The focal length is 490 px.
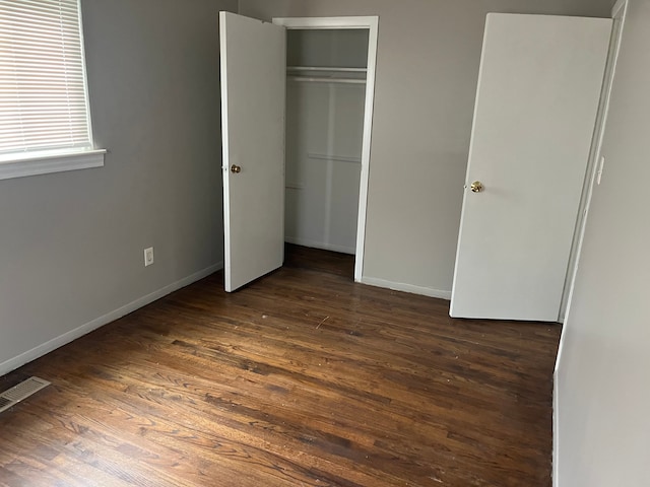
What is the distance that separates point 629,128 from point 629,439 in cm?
105

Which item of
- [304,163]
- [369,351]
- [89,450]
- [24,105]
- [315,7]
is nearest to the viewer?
[89,450]

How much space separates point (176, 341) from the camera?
9.34 feet

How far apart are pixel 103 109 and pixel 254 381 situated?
5.65 feet

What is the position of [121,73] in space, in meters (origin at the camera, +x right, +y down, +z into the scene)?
(-1.17, -0.98, 2.84)

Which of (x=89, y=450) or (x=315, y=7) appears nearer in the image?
(x=89, y=450)

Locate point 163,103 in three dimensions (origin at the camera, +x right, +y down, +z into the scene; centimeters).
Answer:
(-104, -90, 318)

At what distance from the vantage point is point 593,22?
107 inches

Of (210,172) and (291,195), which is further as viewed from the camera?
(291,195)

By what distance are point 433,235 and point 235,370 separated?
1.74m

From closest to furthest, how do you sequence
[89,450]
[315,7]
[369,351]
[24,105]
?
1. [89,450]
2. [24,105]
3. [369,351]
4. [315,7]

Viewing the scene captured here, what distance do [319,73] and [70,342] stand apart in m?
2.92

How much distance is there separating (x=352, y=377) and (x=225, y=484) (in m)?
0.91

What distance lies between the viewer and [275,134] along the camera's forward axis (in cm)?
368

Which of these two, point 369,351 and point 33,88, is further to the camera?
point 369,351

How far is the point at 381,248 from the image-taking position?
3.74 meters

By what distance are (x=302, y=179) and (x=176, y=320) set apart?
2.06 metres

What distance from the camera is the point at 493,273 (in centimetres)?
320

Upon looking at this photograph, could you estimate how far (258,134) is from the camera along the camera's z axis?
11.4 feet

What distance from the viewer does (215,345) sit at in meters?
2.82

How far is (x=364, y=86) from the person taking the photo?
4176mm

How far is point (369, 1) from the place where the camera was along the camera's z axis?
335cm

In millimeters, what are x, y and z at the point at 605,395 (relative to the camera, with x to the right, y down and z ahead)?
(737, 398, 1296)
